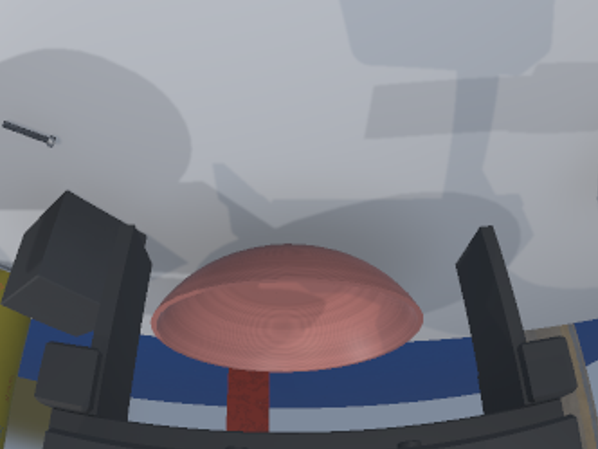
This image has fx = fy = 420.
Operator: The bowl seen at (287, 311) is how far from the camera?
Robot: ~27.2 cm
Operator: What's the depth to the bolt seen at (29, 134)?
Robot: ~13.9 cm
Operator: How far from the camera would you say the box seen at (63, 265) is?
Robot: ~15.8 cm
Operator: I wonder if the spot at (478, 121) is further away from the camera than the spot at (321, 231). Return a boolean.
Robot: False
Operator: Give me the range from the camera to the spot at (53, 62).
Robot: ~11.7 cm
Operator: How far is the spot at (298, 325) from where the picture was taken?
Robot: ~27.5 cm
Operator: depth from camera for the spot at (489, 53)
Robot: ~12.3 cm
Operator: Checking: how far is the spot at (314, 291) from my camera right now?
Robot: ~25.1 cm
